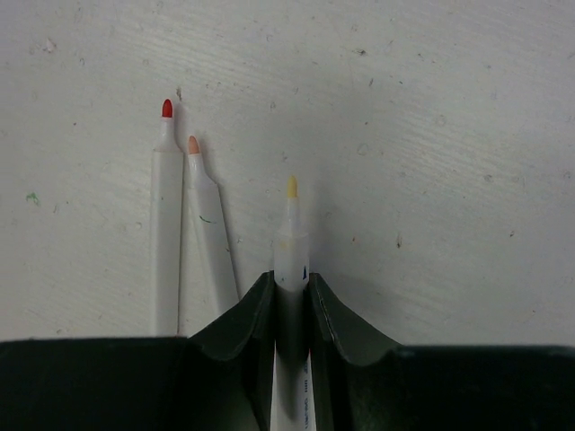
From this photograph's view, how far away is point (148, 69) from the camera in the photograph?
0.140m

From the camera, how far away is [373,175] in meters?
0.137

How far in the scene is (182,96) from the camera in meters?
0.141

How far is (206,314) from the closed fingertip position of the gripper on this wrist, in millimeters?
49

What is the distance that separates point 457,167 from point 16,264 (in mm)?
208

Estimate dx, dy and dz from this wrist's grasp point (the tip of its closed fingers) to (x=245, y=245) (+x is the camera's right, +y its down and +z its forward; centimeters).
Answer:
(-2.0, -0.7, 0.2)

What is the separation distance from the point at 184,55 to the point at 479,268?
0.143 meters

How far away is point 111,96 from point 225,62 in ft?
0.167

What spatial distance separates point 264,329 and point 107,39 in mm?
130

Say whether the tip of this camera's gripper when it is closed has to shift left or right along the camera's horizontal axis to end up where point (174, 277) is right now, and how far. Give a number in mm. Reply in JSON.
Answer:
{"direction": "left", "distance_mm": 52}

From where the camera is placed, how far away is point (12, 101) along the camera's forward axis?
0.153 m

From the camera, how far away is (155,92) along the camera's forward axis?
0.142 meters

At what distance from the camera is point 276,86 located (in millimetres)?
134

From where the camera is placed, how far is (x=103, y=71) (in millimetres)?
143

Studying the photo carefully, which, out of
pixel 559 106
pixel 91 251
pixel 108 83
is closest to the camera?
pixel 559 106

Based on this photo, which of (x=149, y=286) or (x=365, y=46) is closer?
(x=365, y=46)

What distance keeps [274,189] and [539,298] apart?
0.114m

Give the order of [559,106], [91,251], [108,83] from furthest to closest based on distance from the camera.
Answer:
[91,251] → [108,83] → [559,106]

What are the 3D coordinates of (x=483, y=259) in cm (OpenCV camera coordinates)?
(7.4, 1.5, 13.8)

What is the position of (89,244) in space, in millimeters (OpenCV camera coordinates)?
(-96, 11, 164)

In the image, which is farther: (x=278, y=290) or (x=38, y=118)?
(x=38, y=118)

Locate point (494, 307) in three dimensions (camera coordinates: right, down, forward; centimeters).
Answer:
(8.1, 3.5, 14.2)

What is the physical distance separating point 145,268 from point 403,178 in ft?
0.396

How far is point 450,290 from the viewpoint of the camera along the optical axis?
14.3 centimetres

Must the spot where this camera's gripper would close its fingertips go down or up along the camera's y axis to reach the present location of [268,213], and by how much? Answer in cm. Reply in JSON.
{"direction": "up", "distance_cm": 2.1}

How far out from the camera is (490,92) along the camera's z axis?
0.406 feet

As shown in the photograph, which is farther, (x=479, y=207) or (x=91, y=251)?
(x=91, y=251)
